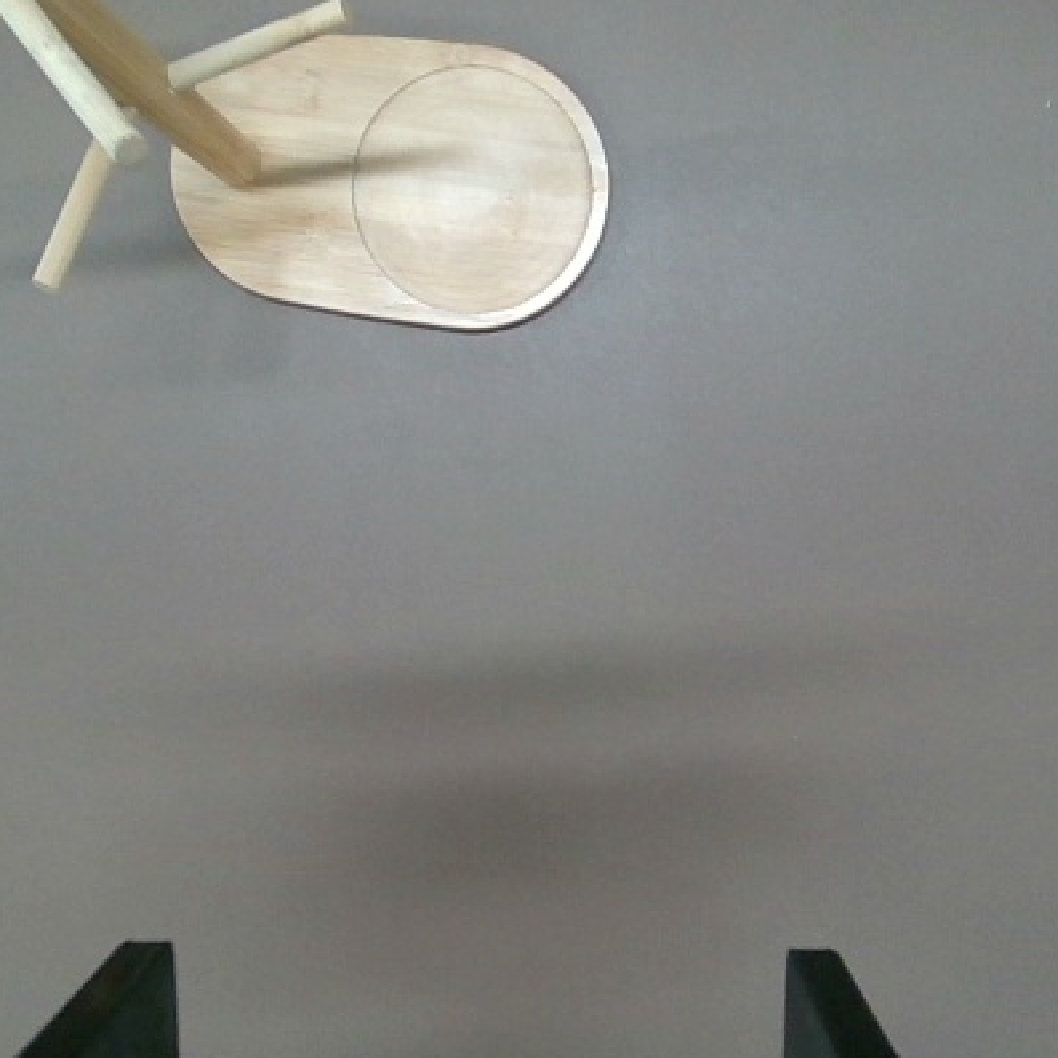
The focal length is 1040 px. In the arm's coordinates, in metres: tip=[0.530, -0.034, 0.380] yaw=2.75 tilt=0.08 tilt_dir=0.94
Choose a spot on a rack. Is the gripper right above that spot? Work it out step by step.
Rack: pixel (409, 179)
Going straight down, the gripper lands at: (544, 571)
Offset right in the image ≈ -0.063 m
Offset up in the image ≈ 0.199 m
Image right, in the arm's axes = (cos(yaw), sin(yaw)) = (cos(2.75), sin(2.75)) = (-0.924, 0.382)
Image up, in the arm's axes = (-sin(yaw), cos(yaw)) = (-0.382, -0.924)
Move = offset right × image right + offset up × image up = -0.063 × (-0.924, 0.382) + 0.199 × (-0.382, -0.924) = (-0.018, -0.208) m
Target = tip + move = (0.530, -0.034) + (-0.018, -0.208) = (0.512, -0.242) m
Distance to move = √((-0.018)² + (-0.208)²) = 0.209 m
Lined up (within 0.02 m)? 0.209 ≥ 0.02, so no
